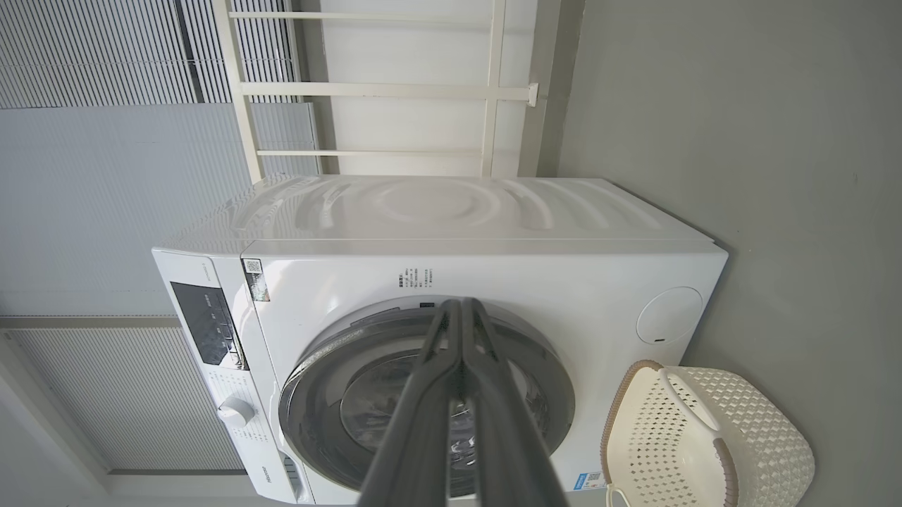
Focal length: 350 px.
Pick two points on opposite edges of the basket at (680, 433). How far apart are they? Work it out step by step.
Physical span ≈ 26.4 cm
Edge pixels: (604, 433), (800, 433)
Apparent span = 800 - 604 = 196 px
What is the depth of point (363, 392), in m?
0.524
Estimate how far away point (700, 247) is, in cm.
46.7
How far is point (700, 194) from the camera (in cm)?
53.5
